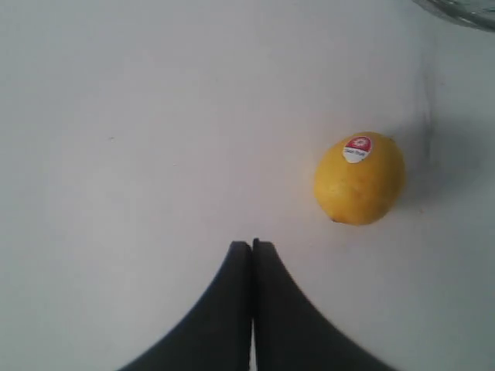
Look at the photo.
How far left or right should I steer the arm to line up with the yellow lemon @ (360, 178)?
right: 7 centimetres
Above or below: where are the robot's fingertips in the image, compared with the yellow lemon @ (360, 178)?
below
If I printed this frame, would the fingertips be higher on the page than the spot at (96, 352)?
yes
